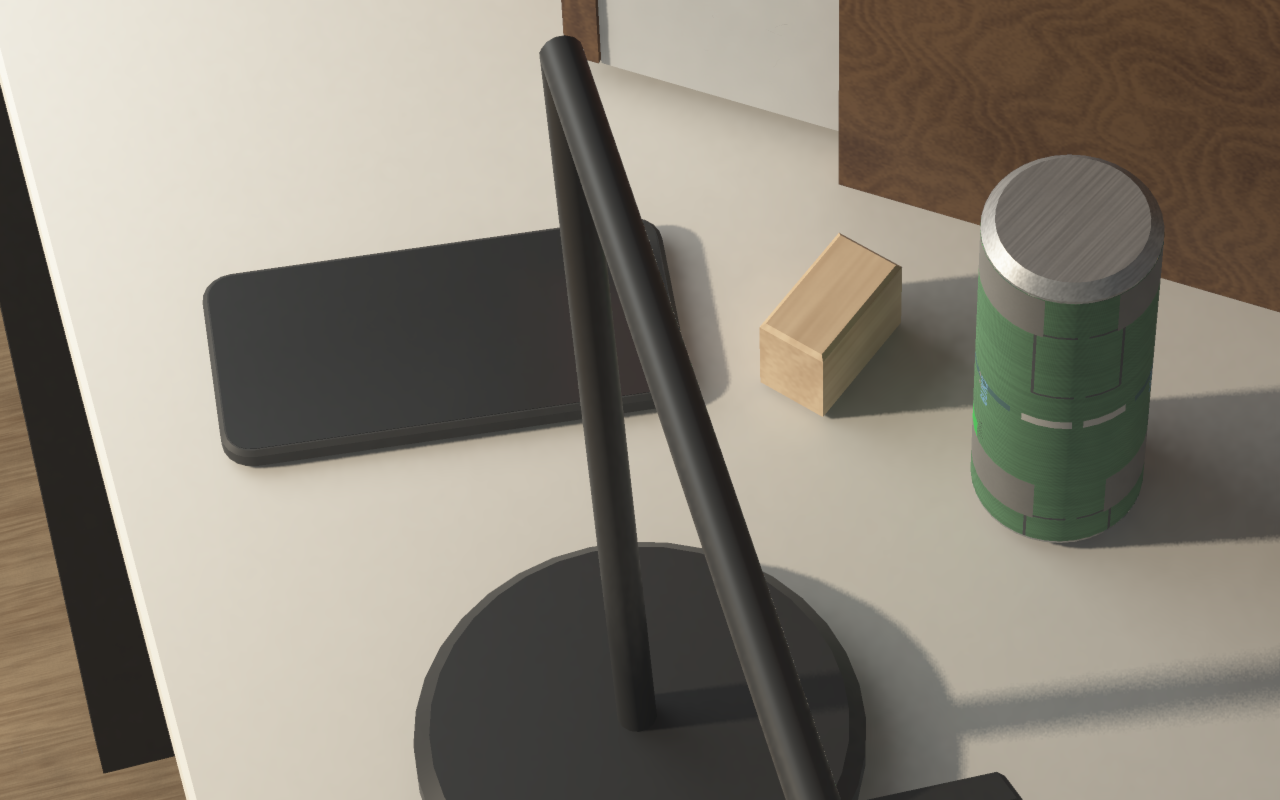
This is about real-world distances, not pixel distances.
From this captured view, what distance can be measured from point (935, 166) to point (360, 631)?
0.782 ft

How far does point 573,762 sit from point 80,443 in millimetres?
810

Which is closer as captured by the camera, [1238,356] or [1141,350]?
[1141,350]

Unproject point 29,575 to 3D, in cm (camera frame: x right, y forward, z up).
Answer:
(-30.2, 262.7, -8.7)

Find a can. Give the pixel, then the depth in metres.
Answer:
(1064, 346), 1.535 metres

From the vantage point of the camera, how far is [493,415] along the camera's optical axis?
1.648 m

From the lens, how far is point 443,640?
5.287ft

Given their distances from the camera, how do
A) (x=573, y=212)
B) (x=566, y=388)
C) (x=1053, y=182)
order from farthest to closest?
(x=566, y=388) → (x=1053, y=182) → (x=573, y=212)

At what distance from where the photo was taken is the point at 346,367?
1660 mm

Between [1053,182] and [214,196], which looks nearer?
[1053,182]

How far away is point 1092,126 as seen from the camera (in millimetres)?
1631

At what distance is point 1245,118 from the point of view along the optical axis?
5.250 feet

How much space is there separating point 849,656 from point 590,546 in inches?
3.49

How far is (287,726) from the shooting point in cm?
159.6

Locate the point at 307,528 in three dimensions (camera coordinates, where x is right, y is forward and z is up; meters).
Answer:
(-0.103, 1.636, -0.040)

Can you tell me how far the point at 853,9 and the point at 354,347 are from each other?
190 mm

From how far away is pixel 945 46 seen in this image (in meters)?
1.627

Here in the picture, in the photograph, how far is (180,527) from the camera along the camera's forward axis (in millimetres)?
1638
